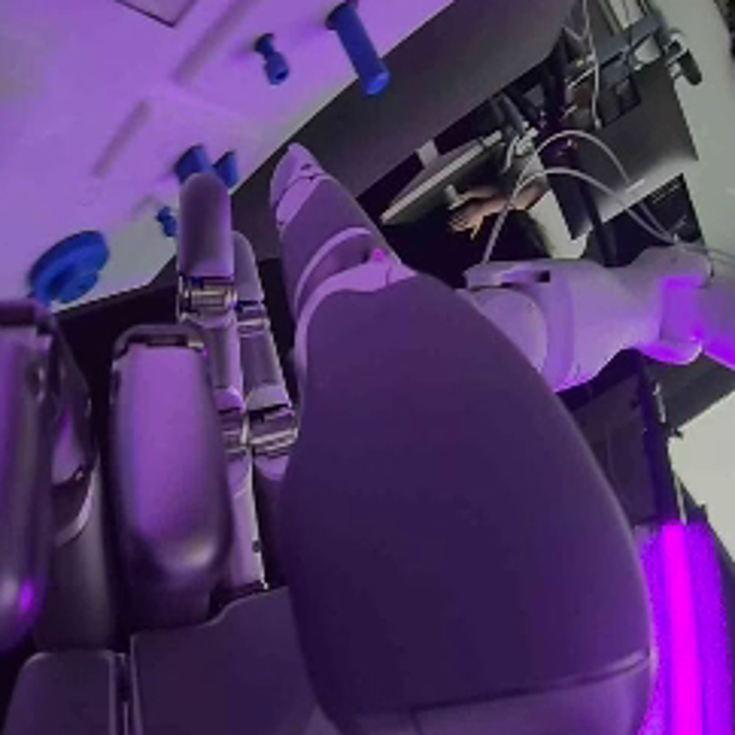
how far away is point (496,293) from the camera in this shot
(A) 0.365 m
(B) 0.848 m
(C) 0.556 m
A
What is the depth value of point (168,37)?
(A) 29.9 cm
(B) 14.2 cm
B
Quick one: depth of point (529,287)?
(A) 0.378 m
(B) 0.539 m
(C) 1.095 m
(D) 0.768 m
A
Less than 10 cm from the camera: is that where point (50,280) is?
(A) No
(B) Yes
A
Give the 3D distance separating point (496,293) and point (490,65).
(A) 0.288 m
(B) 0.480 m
A
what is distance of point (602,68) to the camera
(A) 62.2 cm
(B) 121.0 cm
B
